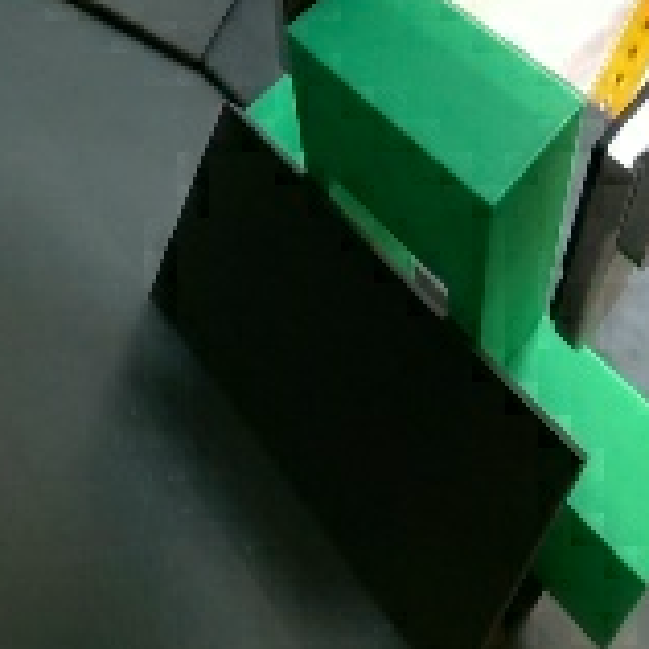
1. What depth does the camera see the surface at (170, 326) at? Report lengths in m. No need to be exact. Format: JSON
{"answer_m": 0.19}
2. Which is closer to where the photo was taken from, the surface at (548, 170) or the surface at (634, 88)? Format: JSON
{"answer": "surface at (548, 170)"}
3. How far apart are the surface at (597, 117) and the surface at (207, 71) in real space, point to point? Report lengths in m. No need to be exact. Format: JSON
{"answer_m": 0.31}
